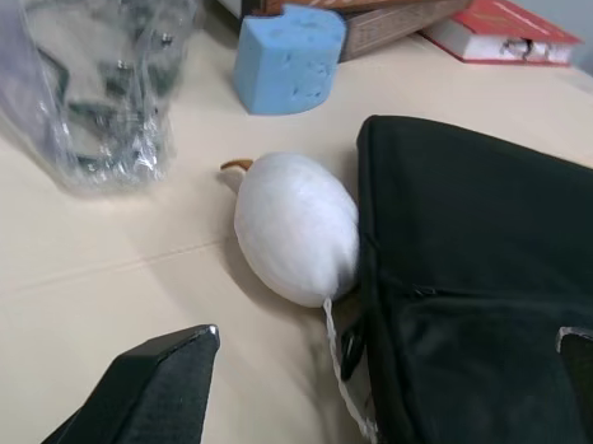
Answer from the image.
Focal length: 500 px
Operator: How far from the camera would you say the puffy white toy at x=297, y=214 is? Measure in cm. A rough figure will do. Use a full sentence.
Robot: Relative to the camera, the puffy white toy at x=297, y=214 sits at a depth of 22 cm.
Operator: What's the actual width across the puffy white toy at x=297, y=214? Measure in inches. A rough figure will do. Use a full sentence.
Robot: A grasp on the puffy white toy at x=297, y=214 requires a jaw opening of about 2 in.
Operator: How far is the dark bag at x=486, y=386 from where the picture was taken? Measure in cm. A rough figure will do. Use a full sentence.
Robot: The range from the camera to the dark bag at x=486, y=386 is 18 cm.
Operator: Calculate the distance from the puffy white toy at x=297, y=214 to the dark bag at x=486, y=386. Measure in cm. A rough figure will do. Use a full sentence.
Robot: Measured in 3D, the distance from the puffy white toy at x=297, y=214 to the dark bag at x=486, y=386 is 11 cm.
